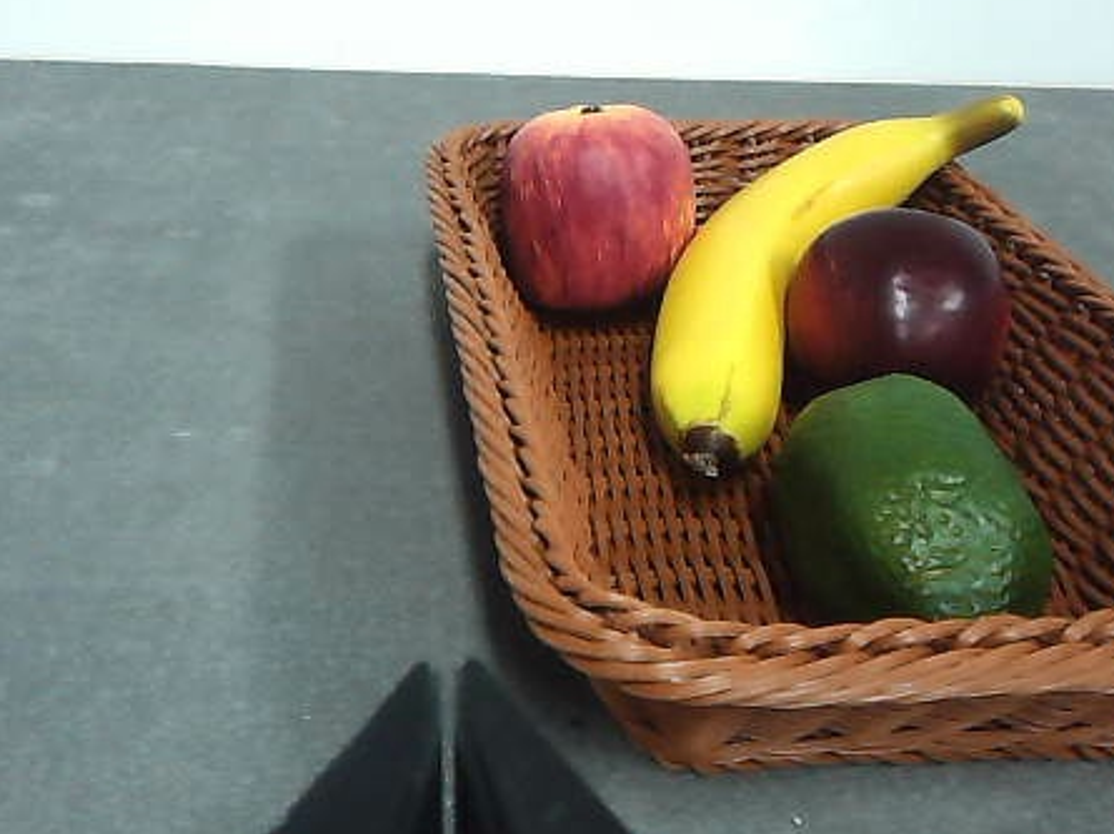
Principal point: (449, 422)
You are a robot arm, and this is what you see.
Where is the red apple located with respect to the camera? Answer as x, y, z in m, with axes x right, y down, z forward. (0.049, -0.072, 0.373)
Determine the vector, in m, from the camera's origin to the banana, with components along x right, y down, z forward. (0.099, -0.047, 0.360)
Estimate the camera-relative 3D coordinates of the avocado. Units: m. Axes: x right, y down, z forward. (0.102, 0.018, 0.250)
